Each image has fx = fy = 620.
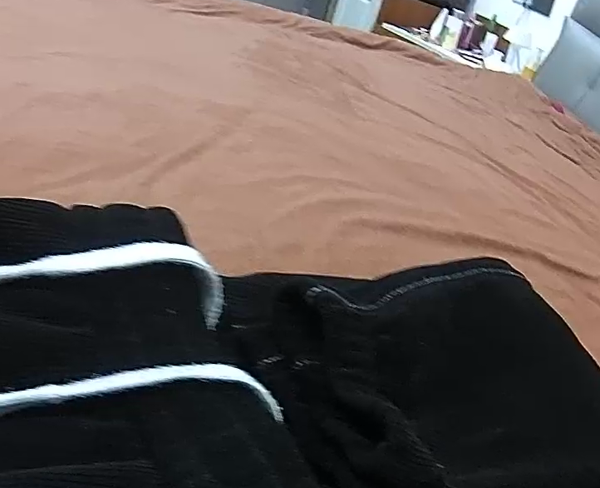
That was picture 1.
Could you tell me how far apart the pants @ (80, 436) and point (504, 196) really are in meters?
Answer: ~0.666 m
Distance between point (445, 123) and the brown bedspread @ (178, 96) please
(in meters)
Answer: ~0.468 m
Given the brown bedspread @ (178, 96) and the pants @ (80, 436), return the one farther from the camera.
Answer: the brown bedspread
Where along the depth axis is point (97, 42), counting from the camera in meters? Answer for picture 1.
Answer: ~0.853 m
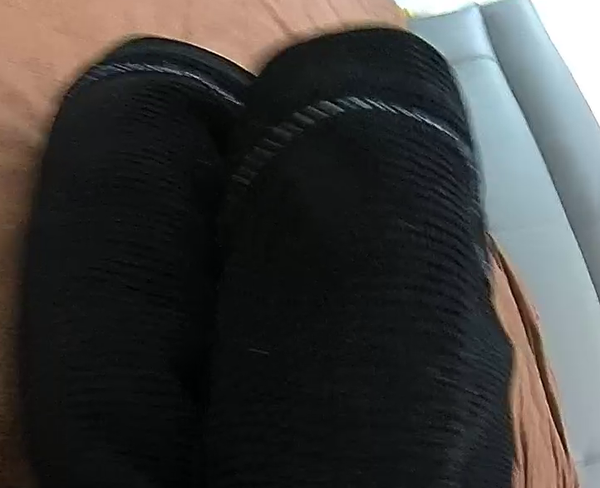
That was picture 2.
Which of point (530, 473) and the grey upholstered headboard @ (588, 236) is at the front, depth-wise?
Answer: point (530, 473)
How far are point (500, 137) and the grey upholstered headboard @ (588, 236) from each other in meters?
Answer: ~0.407 m
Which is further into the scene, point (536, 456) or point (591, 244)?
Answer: point (591, 244)
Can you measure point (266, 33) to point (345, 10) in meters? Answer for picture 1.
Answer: ~1.973 m
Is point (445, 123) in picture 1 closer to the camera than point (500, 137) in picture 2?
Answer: yes
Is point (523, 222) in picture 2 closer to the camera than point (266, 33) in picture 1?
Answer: no
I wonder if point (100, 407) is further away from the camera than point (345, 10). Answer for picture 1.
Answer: no
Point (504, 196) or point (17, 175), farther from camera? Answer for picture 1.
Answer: point (504, 196)
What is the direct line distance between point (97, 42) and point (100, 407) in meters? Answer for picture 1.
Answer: ~0.772 m
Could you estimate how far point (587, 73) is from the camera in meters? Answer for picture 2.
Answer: ~2.046 m
